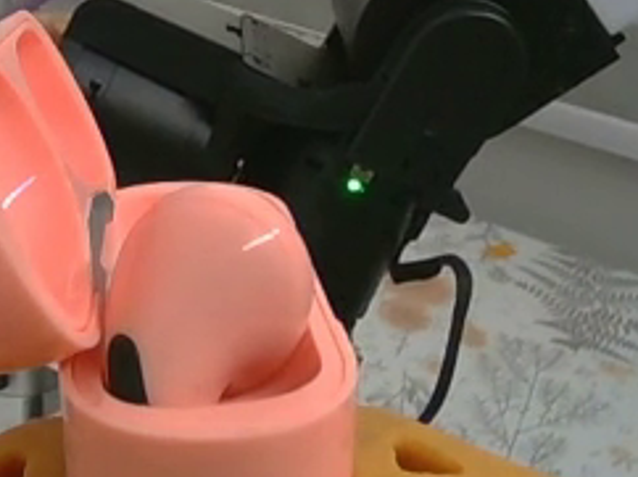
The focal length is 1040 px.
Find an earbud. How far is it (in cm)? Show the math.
Pixel: (209, 285)
Edge pixels: (106, 295), (312, 295)
Size in the image = 312 - 106 = 206 px
Real size ≈ 1.4 cm
Depth = focal length * real size / size in the image = 1040 * 1.4 / 206 = 7.1 cm
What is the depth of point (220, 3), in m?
0.950
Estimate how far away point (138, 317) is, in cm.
7.1
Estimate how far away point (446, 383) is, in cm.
53.2
